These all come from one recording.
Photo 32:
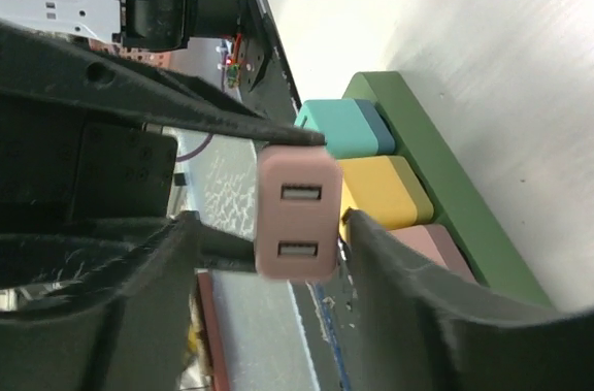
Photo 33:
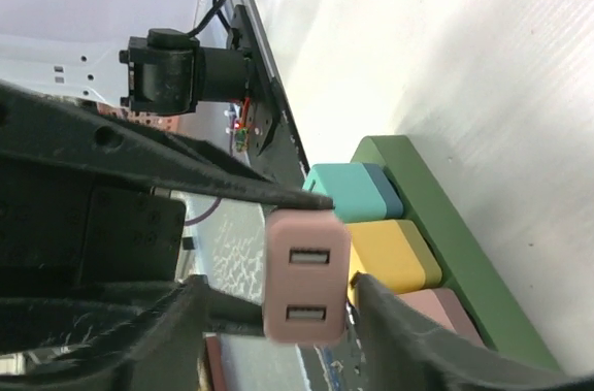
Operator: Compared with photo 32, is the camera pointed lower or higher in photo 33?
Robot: higher
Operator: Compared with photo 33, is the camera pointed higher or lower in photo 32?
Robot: lower
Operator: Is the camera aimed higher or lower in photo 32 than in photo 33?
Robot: lower
